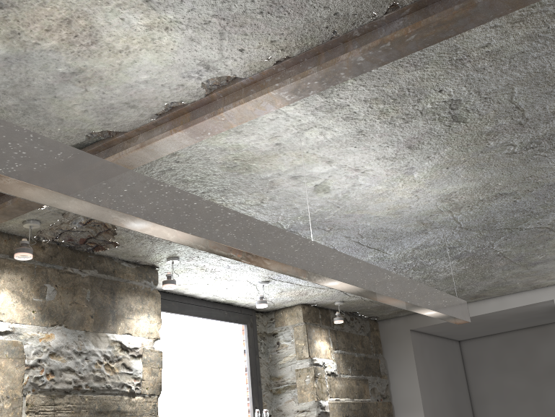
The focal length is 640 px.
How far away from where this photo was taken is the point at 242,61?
5.98 ft

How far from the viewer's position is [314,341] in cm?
497

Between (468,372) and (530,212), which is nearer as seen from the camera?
(530,212)

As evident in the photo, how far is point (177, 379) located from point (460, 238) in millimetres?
1999

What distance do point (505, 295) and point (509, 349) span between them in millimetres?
1458

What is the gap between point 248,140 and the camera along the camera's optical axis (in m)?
2.30

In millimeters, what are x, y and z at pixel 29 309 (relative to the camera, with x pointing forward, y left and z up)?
(2943, 1125, -457)

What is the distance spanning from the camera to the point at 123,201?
143cm

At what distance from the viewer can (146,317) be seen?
3.55 m

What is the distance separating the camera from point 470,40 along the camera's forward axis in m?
1.82

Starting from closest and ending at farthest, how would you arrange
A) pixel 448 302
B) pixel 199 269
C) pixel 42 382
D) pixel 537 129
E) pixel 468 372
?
pixel 537 129 < pixel 42 382 < pixel 448 302 < pixel 199 269 < pixel 468 372

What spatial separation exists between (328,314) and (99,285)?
7.94ft

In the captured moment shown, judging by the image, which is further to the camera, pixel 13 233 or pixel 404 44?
pixel 13 233

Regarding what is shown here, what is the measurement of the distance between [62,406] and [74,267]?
66 centimetres

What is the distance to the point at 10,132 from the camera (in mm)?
1224

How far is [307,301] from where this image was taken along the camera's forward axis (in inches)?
195

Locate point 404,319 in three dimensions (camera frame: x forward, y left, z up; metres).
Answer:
(5.95, -1.18, -1.03)

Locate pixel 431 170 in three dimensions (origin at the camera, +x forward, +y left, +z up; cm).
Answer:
(272, -66, 16)

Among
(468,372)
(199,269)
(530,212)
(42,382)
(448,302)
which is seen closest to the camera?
(42,382)

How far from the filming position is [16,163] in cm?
122

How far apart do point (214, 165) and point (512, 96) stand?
1.12 m

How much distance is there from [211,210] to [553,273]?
395 cm

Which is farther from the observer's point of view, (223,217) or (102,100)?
(102,100)
